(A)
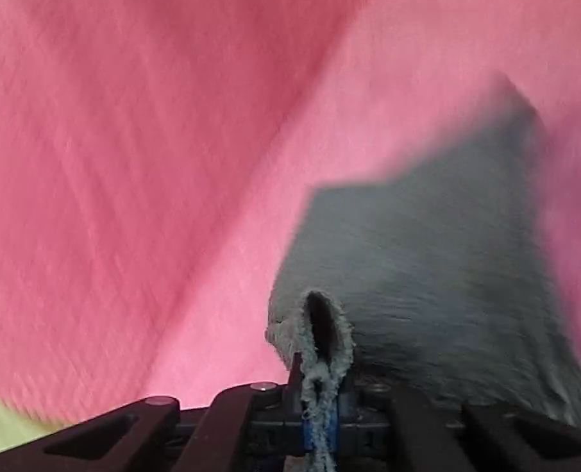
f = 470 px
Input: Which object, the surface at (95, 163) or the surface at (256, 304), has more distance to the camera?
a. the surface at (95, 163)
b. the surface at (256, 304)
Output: a
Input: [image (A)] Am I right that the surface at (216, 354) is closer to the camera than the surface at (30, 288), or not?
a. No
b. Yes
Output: b
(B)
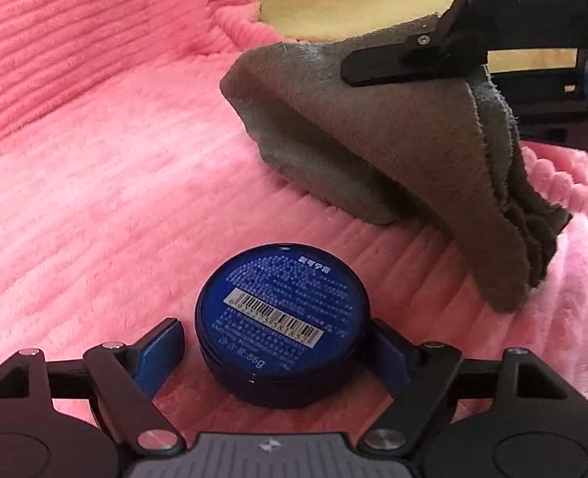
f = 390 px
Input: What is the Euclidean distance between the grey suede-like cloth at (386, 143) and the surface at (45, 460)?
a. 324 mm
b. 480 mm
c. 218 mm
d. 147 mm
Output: d
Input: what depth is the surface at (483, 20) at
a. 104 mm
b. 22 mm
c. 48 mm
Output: a
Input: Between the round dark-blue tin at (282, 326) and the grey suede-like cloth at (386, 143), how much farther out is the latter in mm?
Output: 25 mm
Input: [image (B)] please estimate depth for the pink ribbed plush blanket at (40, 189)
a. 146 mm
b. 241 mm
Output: b
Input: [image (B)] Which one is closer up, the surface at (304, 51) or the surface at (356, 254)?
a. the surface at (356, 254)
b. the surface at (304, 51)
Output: b
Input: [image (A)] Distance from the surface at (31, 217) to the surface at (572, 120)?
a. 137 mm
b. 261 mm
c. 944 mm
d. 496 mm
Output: d
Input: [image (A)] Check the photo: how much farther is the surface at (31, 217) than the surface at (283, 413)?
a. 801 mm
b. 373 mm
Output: b
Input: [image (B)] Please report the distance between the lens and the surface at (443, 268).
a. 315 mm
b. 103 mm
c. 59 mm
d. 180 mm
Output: d
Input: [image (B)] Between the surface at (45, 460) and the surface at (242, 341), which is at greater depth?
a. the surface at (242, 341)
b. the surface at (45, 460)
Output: a
